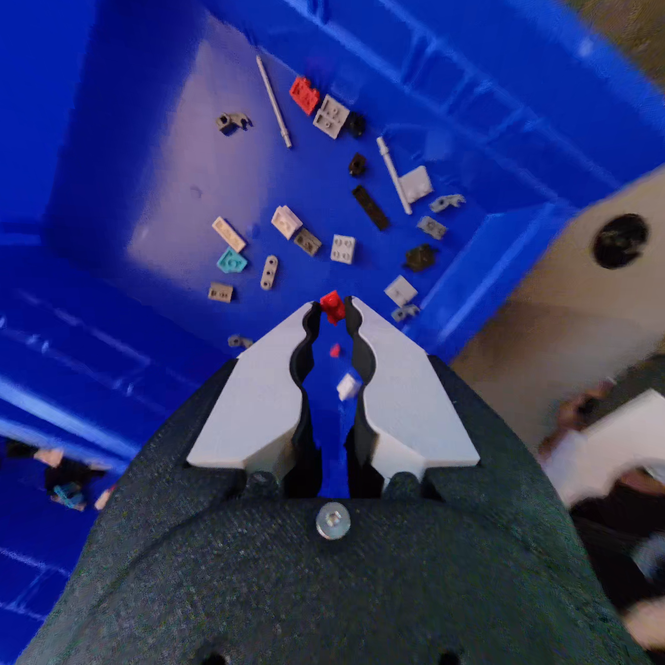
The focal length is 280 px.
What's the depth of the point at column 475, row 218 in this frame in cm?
18.3 centimetres

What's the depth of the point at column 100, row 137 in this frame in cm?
17.9 centimetres

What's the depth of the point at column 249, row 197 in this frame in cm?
18.6 centimetres

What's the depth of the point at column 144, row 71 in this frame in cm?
16.7 centimetres

